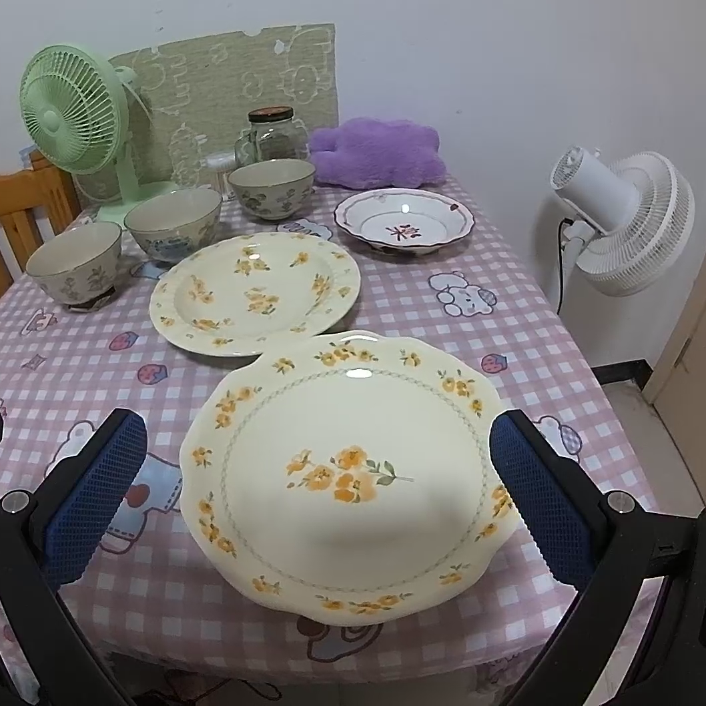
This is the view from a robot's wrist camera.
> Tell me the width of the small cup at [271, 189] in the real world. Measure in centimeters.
10.2cm.
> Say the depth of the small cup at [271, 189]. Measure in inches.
20.1in.
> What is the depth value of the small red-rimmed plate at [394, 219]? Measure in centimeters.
54.8cm.
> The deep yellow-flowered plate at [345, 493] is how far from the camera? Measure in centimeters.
23.9cm.
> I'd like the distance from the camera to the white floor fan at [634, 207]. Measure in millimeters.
542mm.
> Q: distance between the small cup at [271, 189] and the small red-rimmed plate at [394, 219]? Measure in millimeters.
170mm.
